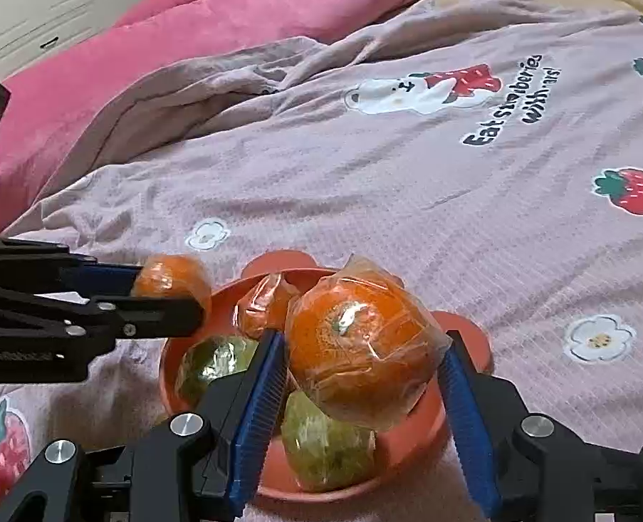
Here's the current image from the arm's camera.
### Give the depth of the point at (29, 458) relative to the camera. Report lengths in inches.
8.3 in

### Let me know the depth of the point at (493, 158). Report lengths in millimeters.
317 mm

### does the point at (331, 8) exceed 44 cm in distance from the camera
yes

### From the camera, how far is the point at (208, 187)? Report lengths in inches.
14.2 in

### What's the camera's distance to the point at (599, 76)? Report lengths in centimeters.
39.8 cm

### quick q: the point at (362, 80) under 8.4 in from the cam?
no

